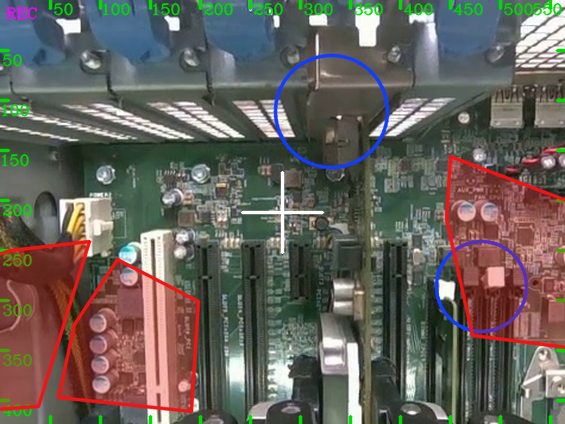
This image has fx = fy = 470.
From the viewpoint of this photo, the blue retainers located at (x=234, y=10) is 3.2 in away.
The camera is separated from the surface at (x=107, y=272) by 8.4 in.
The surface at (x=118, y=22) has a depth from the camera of 3.3 in.
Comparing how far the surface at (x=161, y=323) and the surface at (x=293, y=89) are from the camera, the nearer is the surface at (x=293, y=89).
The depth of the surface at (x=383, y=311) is 8.0 in.
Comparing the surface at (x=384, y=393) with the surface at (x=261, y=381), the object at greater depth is the surface at (x=261, y=381).
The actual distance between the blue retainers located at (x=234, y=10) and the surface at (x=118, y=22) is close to 0.8 in.
